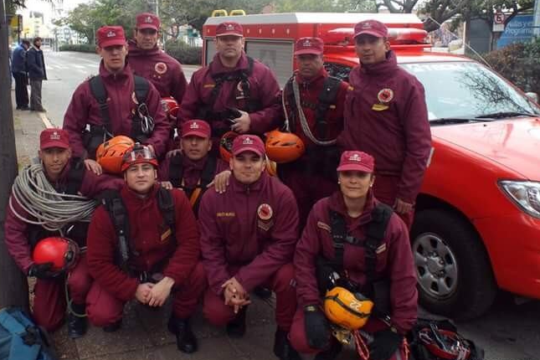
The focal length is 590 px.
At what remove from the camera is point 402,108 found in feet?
12.7

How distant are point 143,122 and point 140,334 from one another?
1567mm

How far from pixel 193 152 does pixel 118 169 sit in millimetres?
551

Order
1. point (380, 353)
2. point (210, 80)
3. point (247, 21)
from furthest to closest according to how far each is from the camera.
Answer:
point (247, 21) > point (210, 80) > point (380, 353)

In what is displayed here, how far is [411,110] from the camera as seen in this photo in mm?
3837

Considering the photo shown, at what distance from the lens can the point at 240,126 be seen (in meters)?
4.32

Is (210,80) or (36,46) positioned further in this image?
(36,46)

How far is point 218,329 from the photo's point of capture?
3911 mm

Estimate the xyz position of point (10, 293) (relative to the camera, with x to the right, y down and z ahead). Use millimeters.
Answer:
(-1660, 725, 3731)

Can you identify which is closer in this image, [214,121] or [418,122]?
[418,122]

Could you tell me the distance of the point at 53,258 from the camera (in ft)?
11.6

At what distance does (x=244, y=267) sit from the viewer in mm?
3592

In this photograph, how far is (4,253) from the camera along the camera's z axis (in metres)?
3.68

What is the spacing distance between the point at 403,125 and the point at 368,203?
0.83m

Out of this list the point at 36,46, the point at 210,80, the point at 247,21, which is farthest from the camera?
the point at 36,46

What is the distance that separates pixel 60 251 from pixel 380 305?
194 centimetres

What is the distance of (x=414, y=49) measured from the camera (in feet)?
20.5

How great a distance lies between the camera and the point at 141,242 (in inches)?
143

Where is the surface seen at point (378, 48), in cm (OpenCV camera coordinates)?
(72, -88, 392)

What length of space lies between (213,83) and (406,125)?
1.52m

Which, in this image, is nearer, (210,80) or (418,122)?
(418,122)

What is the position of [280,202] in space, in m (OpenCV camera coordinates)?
(0.07, 0.14, 3.65)

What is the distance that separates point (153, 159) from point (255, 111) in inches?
45.7
